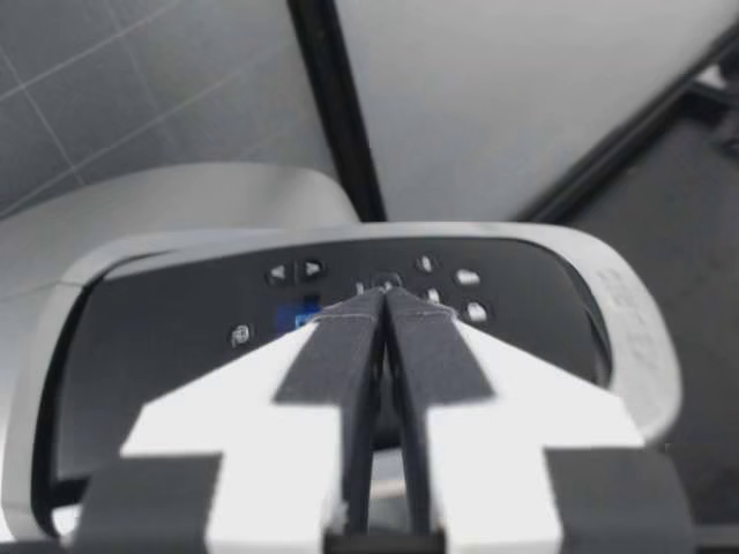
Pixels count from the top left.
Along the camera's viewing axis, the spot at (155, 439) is 6.3 centimeters out.
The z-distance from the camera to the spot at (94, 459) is 22.0 centimeters.
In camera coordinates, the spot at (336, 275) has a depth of 25.7 centimeters.
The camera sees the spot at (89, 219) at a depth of 31.7 centimeters.
